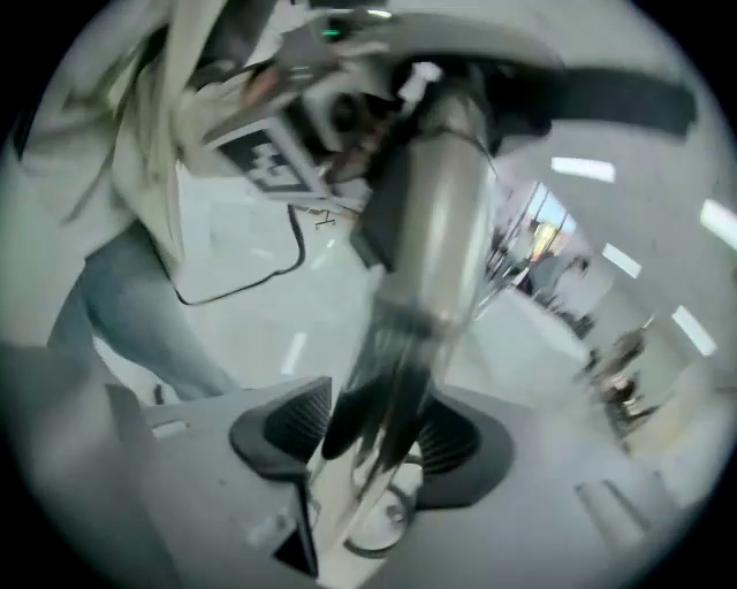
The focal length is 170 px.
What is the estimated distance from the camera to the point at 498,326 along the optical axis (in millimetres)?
1335

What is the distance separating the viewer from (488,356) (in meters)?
1.329
